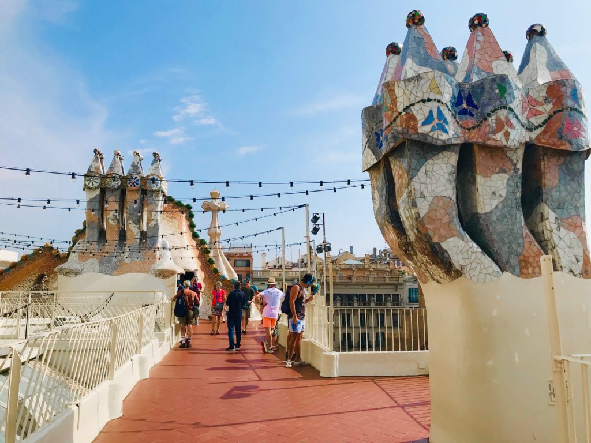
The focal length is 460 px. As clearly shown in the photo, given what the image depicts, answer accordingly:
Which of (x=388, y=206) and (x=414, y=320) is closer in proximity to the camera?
(x=388, y=206)

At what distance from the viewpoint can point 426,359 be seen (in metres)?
7.77

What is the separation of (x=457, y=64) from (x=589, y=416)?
12.4 ft

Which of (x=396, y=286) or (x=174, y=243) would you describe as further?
(x=396, y=286)

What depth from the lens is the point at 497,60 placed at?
464cm

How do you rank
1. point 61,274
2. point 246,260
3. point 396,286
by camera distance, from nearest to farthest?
point 61,274 → point 396,286 → point 246,260

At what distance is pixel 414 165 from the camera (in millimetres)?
4258

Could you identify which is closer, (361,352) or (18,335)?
(361,352)

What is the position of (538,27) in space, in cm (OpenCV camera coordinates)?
(258, -206, 493)

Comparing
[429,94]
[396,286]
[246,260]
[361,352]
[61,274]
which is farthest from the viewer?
[246,260]

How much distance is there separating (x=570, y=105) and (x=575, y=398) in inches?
104

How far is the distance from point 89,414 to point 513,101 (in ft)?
16.5

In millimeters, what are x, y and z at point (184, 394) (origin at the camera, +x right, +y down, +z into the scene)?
(-1539, 2415, 6461)

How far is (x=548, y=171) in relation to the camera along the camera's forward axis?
14.4 feet

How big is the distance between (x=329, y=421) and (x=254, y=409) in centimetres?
100

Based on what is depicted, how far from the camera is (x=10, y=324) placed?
1002 cm

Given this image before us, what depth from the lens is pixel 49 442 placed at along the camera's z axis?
3541mm

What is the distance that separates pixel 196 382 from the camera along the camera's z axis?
7.23 m

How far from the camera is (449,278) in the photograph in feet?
14.1

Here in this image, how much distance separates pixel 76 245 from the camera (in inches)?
843

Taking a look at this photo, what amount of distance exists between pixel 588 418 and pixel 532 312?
1203mm

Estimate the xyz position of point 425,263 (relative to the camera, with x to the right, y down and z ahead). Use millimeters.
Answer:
(1258, 412, 4504)

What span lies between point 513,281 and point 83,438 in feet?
13.7
